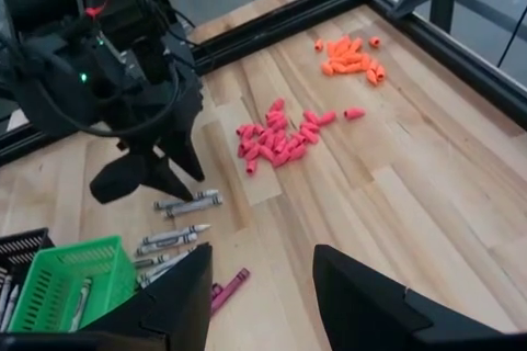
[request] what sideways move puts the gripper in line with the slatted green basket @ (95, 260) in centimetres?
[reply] 16.6 to the left
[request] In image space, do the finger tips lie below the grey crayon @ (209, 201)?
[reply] yes
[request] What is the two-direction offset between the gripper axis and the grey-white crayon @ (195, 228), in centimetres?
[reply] 5.4 to the left; 12.5 down
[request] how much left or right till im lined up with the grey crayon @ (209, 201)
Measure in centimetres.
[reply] 3.9 to the left
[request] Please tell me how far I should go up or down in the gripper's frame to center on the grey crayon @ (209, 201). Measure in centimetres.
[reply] 10.3 down
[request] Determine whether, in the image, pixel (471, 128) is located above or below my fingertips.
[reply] above
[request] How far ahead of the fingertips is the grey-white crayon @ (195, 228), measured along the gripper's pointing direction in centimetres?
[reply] 28.0
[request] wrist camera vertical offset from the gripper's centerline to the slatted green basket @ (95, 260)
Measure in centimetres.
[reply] 15.4 down
